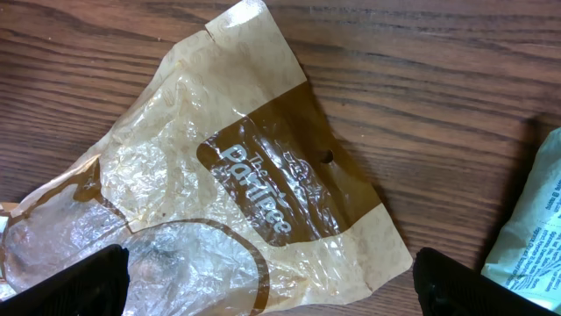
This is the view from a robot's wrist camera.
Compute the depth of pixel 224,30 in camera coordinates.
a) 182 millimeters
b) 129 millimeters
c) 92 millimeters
b

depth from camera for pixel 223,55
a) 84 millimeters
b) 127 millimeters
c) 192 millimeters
b

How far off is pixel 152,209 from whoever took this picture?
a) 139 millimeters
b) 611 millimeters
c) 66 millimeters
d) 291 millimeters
a

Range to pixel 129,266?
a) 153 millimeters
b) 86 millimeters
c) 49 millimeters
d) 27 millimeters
a

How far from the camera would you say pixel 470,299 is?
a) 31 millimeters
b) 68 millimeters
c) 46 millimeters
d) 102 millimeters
b

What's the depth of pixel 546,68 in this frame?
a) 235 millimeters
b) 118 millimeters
b

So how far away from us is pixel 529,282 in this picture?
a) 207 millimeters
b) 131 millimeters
b

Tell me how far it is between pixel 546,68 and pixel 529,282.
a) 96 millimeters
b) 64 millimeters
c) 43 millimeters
a

